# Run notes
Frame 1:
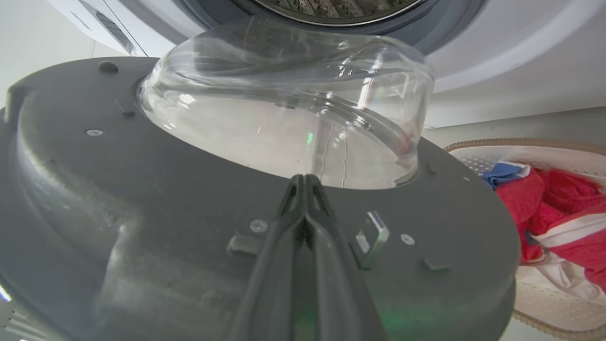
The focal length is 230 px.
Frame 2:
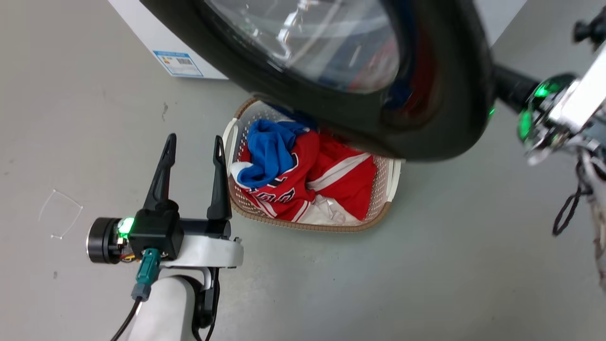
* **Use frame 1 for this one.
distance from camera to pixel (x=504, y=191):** 14.9 inches
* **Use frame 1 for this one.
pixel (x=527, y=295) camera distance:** 13.6 inches
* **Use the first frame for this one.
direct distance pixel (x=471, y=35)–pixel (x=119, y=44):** 20.4 inches
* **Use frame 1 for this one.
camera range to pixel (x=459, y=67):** 12.5 inches
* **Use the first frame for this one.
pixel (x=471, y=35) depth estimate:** 9.9 inches
